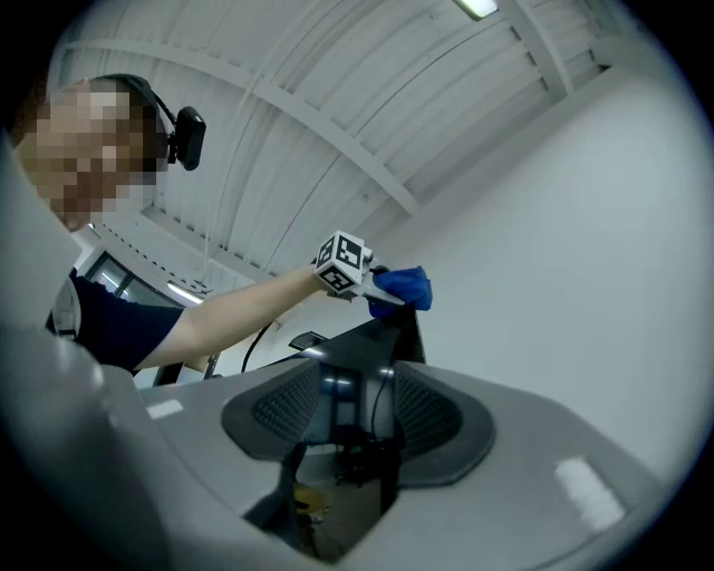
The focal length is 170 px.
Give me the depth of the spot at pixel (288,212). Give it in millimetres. approximately 1404 millimetres
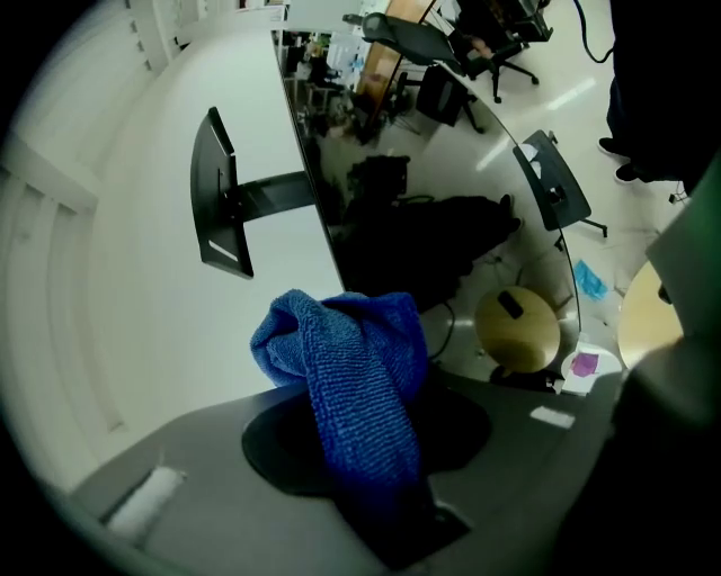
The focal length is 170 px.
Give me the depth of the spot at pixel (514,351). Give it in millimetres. approximately 809 millimetres
